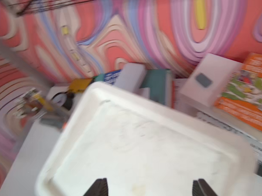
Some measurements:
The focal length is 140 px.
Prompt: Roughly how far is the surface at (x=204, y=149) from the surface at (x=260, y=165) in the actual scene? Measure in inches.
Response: approx. 11.4 in

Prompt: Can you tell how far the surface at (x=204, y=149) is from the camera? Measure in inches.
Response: approx. 7.3 in

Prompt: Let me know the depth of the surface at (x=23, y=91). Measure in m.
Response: approx. 0.746 m

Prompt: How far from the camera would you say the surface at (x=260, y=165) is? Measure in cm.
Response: approx. 32.0 cm

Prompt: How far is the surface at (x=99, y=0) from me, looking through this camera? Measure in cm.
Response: approx. 43.0 cm

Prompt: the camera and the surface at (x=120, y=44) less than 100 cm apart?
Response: yes

